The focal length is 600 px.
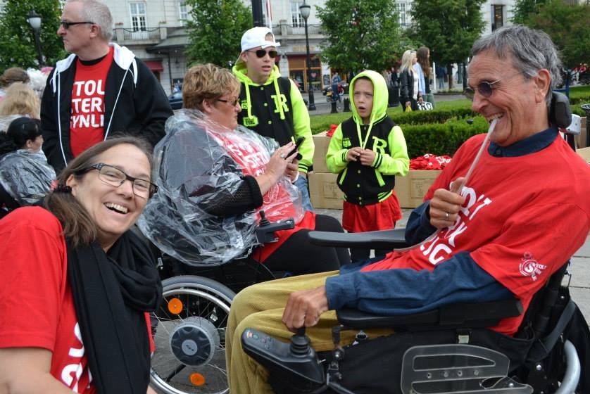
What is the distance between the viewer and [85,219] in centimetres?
176

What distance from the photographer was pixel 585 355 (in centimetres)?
228

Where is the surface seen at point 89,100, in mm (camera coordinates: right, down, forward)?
(-1270, -595, 3705)

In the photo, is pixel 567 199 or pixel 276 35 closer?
pixel 567 199

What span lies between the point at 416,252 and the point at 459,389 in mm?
567

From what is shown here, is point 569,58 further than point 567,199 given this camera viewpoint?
Yes

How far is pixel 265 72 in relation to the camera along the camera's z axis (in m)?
4.48

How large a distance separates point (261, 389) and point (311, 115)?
20.8m

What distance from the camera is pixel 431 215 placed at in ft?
7.57

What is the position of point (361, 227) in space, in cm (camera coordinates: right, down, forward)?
(49, 23, 445)

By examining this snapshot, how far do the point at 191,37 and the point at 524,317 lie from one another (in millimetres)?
30173

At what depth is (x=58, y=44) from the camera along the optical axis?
69.2ft

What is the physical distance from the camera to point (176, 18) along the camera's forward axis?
140 feet

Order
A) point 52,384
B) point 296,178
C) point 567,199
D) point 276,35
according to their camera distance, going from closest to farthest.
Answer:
point 52,384, point 567,199, point 296,178, point 276,35

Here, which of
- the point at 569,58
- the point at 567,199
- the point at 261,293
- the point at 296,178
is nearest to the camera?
the point at 567,199

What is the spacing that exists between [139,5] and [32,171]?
41012 millimetres

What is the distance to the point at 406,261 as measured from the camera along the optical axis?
2.41m

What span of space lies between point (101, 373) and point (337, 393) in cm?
78

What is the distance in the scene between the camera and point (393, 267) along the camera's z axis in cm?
245

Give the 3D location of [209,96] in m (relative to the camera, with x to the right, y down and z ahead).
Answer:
(-0.49, -0.57, 3.43)

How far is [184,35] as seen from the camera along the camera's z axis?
137 feet

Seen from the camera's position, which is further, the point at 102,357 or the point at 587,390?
the point at 587,390

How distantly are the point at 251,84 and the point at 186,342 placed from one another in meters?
2.19
